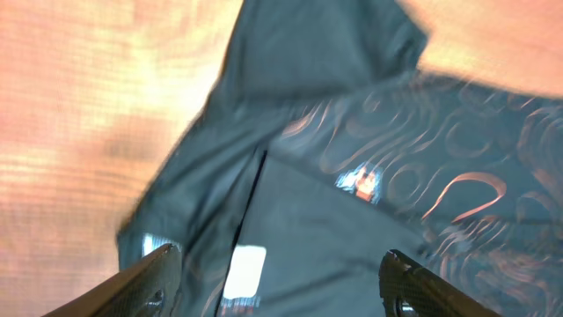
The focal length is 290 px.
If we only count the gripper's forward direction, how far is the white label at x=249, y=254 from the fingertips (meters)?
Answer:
roughly 0.115 meters
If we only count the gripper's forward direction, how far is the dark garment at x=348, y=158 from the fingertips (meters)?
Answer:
roughly 0.183 meters
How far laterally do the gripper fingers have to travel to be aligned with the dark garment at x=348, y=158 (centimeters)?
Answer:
right by 6.6 centimeters
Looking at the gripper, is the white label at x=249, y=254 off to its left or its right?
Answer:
left
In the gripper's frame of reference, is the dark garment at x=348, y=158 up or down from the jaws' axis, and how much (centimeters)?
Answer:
down by 5.1 centimeters
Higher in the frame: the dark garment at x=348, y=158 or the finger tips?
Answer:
the dark garment at x=348, y=158
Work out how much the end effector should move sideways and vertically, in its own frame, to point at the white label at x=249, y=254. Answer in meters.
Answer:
left by 0.028 meters / down by 0.111 meters
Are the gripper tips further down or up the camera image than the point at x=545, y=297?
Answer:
up
